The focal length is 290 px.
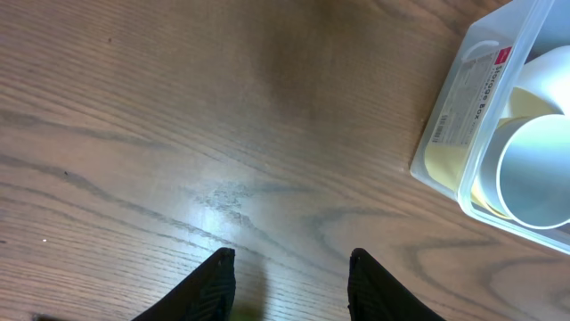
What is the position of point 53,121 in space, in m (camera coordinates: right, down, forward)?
(-0.212, -0.038, 0.260)

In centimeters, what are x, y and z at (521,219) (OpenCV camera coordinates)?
(16.0, 3.9, 19.5)

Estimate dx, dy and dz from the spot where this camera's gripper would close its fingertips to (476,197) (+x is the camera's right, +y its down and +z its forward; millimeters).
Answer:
(139, -9, 113)

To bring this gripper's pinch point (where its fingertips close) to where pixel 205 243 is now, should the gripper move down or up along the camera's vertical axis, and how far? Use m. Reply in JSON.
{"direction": "down", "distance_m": 0.047}

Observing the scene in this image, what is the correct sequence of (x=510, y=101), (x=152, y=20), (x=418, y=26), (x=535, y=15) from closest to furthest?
(x=535, y=15), (x=510, y=101), (x=152, y=20), (x=418, y=26)

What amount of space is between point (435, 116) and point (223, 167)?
0.686 ft

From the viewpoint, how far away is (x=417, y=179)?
0.956 ft

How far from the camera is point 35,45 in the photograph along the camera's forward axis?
25.0cm

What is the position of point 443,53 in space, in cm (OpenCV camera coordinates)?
(15.5, -10.8, 28.3)

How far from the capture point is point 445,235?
0.31 metres

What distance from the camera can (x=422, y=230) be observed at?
1.014ft

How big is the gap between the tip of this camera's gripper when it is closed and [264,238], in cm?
20.5

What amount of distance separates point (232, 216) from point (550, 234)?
0.26m

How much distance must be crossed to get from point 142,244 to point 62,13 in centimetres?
21.9

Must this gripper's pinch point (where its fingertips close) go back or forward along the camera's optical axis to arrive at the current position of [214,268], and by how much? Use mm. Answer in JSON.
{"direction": "back", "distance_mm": 19}

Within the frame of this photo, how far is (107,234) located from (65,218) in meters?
0.04

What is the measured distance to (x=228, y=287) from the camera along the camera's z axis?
0.09 metres

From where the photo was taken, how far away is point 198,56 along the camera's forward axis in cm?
26.3

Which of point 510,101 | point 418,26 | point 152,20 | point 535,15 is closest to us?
point 535,15

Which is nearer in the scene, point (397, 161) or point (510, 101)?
point (510, 101)

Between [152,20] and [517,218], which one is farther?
[152,20]

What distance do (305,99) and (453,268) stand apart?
0.814ft

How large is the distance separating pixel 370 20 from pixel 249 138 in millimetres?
160

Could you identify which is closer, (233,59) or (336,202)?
(233,59)

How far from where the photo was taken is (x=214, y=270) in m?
0.07

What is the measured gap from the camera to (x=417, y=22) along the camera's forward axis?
0.28 m

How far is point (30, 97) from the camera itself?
10.06 inches
